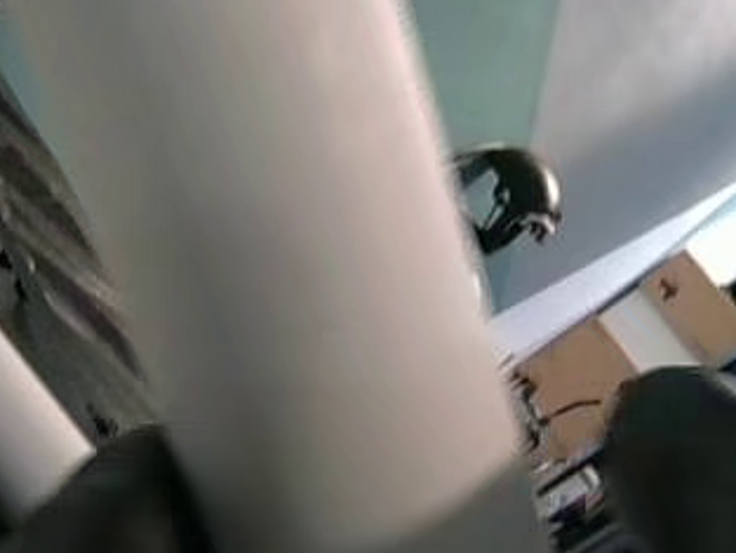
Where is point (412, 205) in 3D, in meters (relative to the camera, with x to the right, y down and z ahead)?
(0.004, -0.006, 0.079)

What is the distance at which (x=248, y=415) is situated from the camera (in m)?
0.08

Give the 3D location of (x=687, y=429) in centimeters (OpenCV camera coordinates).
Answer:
(2.9, 1.4, 8.8)

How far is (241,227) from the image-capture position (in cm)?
7.6

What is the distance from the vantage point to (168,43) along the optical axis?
74 millimetres

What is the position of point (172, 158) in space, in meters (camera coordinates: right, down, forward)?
(-0.016, -0.009, 0.076)

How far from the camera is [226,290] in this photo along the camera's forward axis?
78 millimetres

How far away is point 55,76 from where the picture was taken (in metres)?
0.08

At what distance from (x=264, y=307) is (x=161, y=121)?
0.02 meters

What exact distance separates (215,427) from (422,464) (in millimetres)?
18

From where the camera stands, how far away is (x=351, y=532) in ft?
0.27

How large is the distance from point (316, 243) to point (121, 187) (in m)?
0.02

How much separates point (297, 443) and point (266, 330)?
0.01 m

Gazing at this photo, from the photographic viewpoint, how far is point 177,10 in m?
0.07

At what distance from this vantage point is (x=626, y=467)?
9.1cm

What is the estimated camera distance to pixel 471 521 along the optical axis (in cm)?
8.2

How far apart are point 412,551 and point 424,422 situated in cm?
1.2
